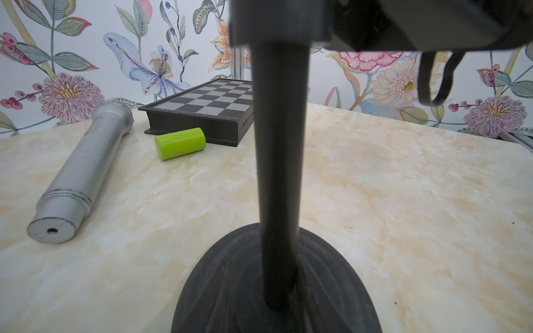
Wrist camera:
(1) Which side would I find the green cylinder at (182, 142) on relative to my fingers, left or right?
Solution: left
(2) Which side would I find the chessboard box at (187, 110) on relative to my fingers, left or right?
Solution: left
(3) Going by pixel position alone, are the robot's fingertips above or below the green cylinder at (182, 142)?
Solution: The robot's fingertips appear below the green cylinder at (182, 142) in the photo.
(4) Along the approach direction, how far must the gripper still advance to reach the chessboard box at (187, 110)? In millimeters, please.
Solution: 235 mm.
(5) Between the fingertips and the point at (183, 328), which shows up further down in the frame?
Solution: In the frame, the point at (183, 328) appears further down.
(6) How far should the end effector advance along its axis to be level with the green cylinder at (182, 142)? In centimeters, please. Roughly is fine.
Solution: Estimated 16 cm.
